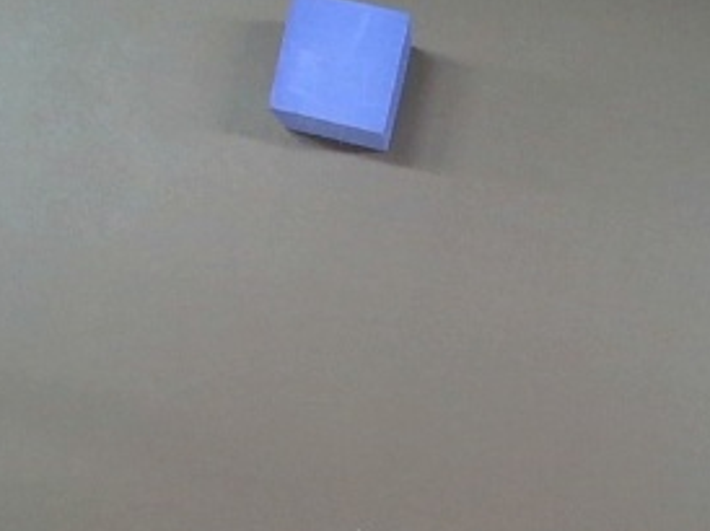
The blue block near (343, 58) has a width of 2.4 inches.
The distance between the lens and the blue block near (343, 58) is 19.4 inches.
